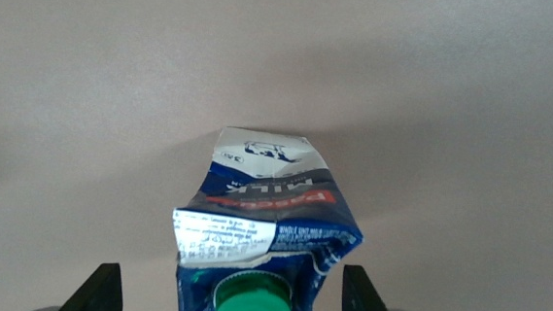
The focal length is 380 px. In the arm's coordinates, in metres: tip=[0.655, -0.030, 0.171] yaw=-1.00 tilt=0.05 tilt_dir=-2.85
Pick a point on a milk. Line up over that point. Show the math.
Milk: pixel (262, 220)
Where the gripper would land: (232, 289)
Gap right in the image ≈ 0.014 m
Gap up in the image ≈ 0.040 m
Image right, in the arm's axes = (cos(yaw), sin(yaw)) = (cos(-1.00), sin(-1.00)) = (0.540, -0.841)
Image up, in the arm's axes = (-sin(yaw), cos(yaw)) = (0.841, 0.540)
Move = gap right * image right + gap up * image up = 0.014 * (0.540, -0.841) + 0.040 * (0.841, 0.540) = (0.041, 0.010) m
Target = tip + move = (0.655, -0.030) + (0.041, 0.010) = (0.696, -0.020) m
Distance to move = sqrt(0.041^2 + 0.010^2) = 0.042 m
Lined up before the move (within 0.02 m)? 0.042 >= 0.02, so no
